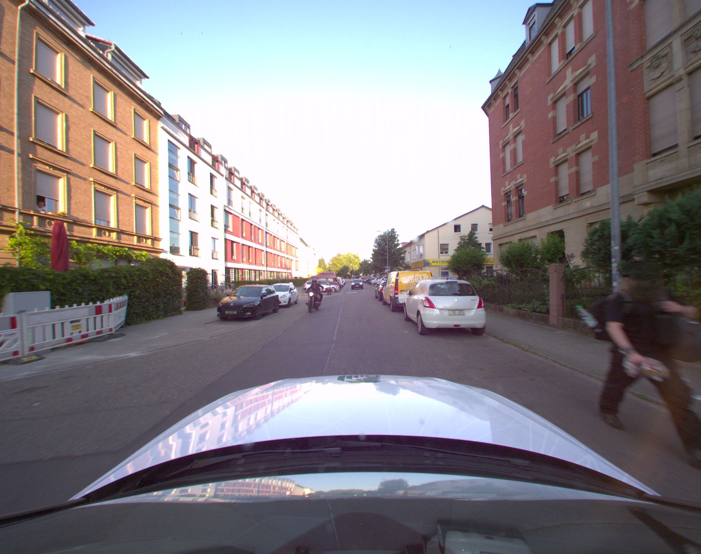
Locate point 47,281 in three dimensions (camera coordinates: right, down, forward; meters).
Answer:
(-8.56, 0.17, 7.30)

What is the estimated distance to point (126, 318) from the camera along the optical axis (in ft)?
32.1

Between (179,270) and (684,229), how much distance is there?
15.9 metres

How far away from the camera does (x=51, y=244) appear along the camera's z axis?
13.3 meters

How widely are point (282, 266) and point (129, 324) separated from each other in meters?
48.3

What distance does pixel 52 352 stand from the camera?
6.30 meters

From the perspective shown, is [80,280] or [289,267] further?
[289,267]

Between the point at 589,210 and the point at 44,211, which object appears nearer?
the point at 589,210

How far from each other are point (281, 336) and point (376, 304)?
862 centimetres

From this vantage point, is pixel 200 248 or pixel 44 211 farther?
pixel 200 248

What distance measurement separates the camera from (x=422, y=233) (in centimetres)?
3906

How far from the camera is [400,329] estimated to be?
25.5ft

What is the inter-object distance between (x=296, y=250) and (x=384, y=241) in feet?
117

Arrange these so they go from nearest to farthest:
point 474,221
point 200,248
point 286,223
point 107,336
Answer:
point 107,336, point 200,248, point 474,221, point 286,223

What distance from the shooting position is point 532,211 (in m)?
16.6

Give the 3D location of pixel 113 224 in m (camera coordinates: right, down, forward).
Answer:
(-15.77, -3.27, 17.10)

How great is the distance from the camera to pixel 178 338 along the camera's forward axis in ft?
25.5

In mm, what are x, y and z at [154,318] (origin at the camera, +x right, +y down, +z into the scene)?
(-8493, 1804, 11095)

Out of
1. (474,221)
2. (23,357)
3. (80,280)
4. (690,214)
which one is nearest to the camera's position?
(690,214)

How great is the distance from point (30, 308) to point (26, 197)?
10.6 meters

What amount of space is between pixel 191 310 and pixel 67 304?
653 cm

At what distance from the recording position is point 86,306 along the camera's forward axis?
706cm

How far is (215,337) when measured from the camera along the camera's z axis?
776cm
